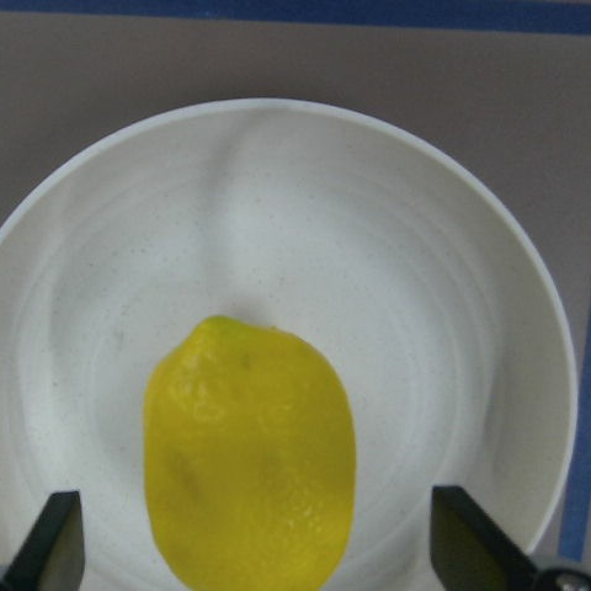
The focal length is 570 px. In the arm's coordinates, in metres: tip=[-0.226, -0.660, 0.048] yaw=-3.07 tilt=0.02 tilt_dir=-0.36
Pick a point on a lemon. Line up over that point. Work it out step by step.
Lemon: at (250, 443)
Spot straight below the gripper: (252, 501)
Offset right in the picture ≈ 0.000 m
Offset up in the picture ≈ 0.023 m
Picture right, in the arm's axes = (cos(yaw), sin(yaw)) = (cos(-3.07), sin(-3.07)) = (-0.997, -0.072)
Picture up, in the arm's axes = (-sin(yaw), cos(yaw)) = (0.072, -0.997)
Move = offset right * picture right + offset up * picture up = 0.000 * (-0.997, -0.072) + 0.023 * (0.072, -0.997) = (0.002, -0.023) m
New position = tip + move = (-0.226, -0.660) + (0.002, -0.023) = (-0.224, -0.683) m
Length of the move = sqrt(0.002^2 + (-0.023)^2) = 0.023 m
Already lined up (within 0.02 m)? 0.023 >= 0.02, so no
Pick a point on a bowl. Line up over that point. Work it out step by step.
Bowl: at (310, 221)
Spot straight below the gripper: (252, 501)
Offset right in the picture ≈ 0.023 m
Offset up in the picture ≈ 0.079 m
Picture right, in the arm's axes = (cos(yaw), sin(yaw)) = (cos(-3.07), sin(-3.07)) = (-0.997, -0.072)
Picture up, in the arm's axes = (-sin(yaw), cos(yaw)) = (0.072, -0.997)
Move = offset right * picture right + offset up * picture up = 0.023 * (-0.997, -0.072) + 0.079 * (0.072, -0.997) = (-0.017, -0.080) m
New position = tip + move = (-0.226, -0.660) + (-0.017, -0.080) = (-0.243, -0.740) m
Length of the move = sqrt((-0.017)^2 + (-0.080)^2) = 0.082 m
Already lined up (within 0.02 m)? 0.082 >= 0.02, so no
